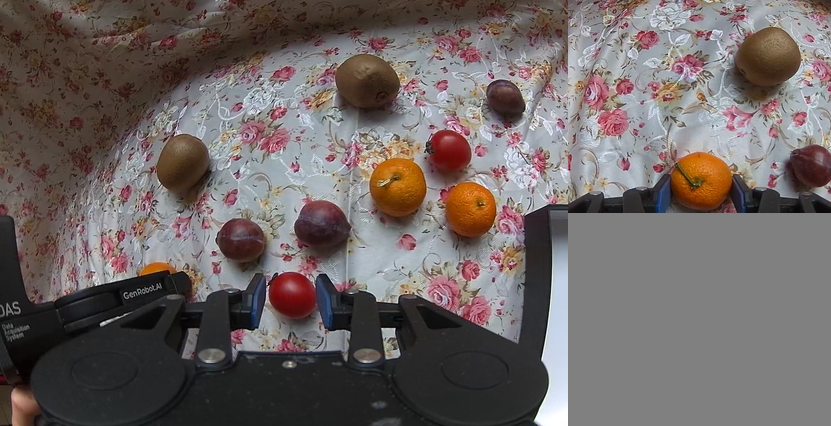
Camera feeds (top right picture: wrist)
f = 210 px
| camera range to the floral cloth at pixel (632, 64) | 19.2 centimetres |
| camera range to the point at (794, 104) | 18.9 centimetres |
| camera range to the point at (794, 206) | 8.7 centimetres |
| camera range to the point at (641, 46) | 19.9 centimetres |
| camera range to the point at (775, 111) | 18.3 centimetres |
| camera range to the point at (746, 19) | 21.3 centimetres |
